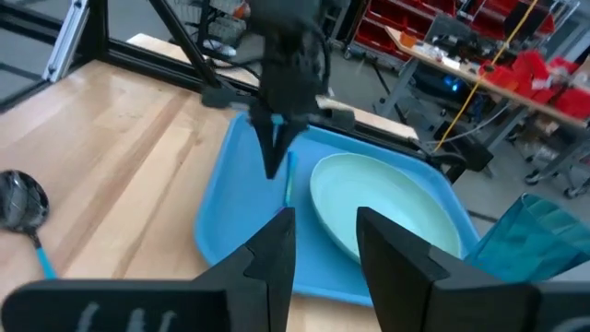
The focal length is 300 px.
[request] tool tip to the plate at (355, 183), distance please
Report lengths in m. Reply in plain English.
[reply] The gap between the jaw tips and the plate is about 0.411 meters.
[request] How deep is the spoon relative to the fingertips, in the gripper's pointing direction (m)? Reply in plain English.
[reply] Counting only the direction the gripper points, the spoon is ahead of the jaw tips by 0.147 meters.
[request] To grab the spoon, do I steer left or right? Reply in plain English.
[reply] For alignment with the spoon, the direction of travel is left.
[request] Does the large bright blue plastic tray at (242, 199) sit on the left-hand side of the gripper in this picture?
[reply] yes
[request] In this picture, how far from the camera is the large bright blue plastic tray (m)? Reply in plain English.
[reply] As far as I can tell, the large bright blue plastic tray is 0.400 meters from the camera.
